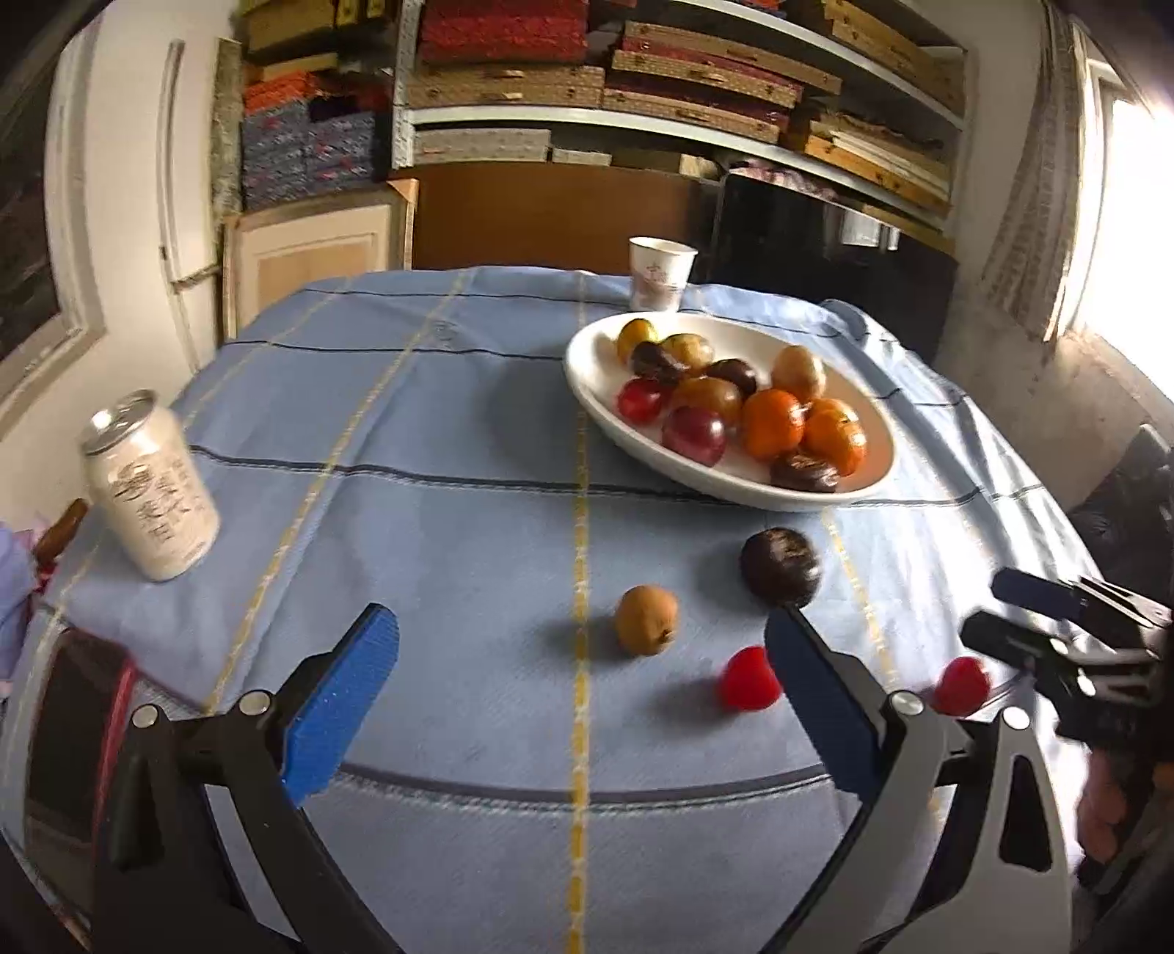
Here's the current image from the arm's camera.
I need the width of the small tan fruit at pixel (x=646, y=614). (in cm) Leave out the unit. -> 2.5
Between the red cherry tomato at pixel (x=748, y=687) and the white plate, which is nearer the lens? -> red cherry tomato
Which is nearer to us in this shot, the paper cup or the small tan fruit at pixel (x=646, y=614)? -> small tan fruit
